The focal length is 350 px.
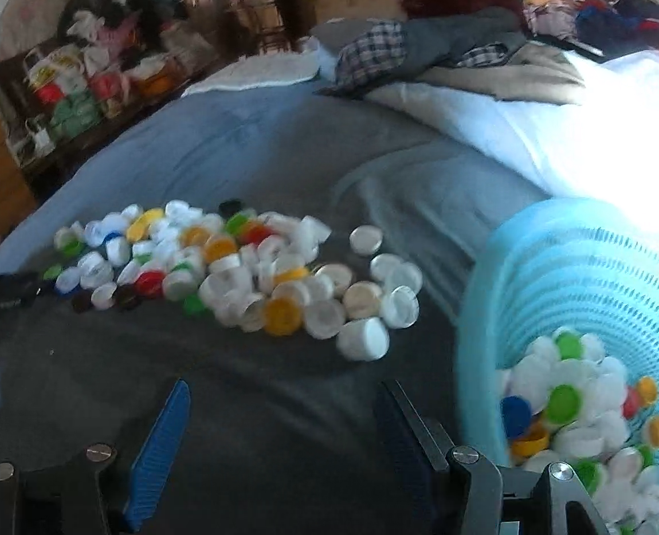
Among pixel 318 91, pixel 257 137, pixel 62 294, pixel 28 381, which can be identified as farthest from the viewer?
pixel 318 91

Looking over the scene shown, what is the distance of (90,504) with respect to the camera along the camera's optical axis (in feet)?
0.149

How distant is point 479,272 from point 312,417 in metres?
0.139

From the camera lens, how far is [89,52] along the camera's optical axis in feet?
3.600

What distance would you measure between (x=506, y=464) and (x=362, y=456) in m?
0.110

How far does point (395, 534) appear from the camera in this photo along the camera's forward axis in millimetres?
163

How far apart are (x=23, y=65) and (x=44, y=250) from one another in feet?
4.391

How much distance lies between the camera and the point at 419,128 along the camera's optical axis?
24.19 inches

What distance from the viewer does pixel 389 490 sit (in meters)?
0.184

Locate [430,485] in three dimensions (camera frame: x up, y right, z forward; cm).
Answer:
(-4.9, 2.5, 6.8)

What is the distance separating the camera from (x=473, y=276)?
18.8 cm

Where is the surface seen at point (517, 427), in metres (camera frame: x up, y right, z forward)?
(-0.099, 0.127, 0.191)

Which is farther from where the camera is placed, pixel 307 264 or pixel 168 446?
pixel 307 264

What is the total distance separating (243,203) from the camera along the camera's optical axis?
0.428m

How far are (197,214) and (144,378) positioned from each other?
0.211m

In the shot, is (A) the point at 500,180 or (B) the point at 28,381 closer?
(B) the point at 28,381

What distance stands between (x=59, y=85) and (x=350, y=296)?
1554mm

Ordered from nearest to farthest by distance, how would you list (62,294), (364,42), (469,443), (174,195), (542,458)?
(469,443) < (542,458) < (62,294) < (174,195) < (364,42)

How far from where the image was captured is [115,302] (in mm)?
294

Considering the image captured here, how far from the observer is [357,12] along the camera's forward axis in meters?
1.308

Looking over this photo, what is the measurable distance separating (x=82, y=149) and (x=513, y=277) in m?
1.426

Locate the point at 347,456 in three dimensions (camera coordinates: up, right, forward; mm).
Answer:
(-118, 15, 200)

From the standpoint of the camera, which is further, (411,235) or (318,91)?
(318,91)
